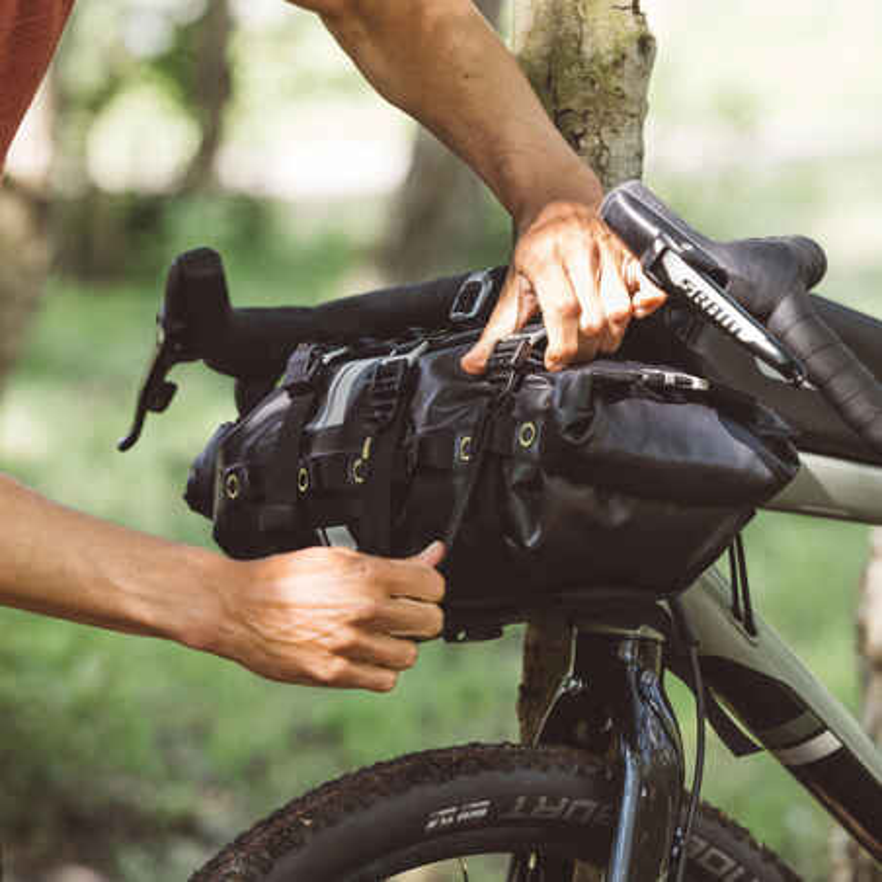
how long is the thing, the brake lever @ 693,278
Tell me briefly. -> 137 millimetres.
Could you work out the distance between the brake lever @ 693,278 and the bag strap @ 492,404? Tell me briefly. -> 119 millimetres
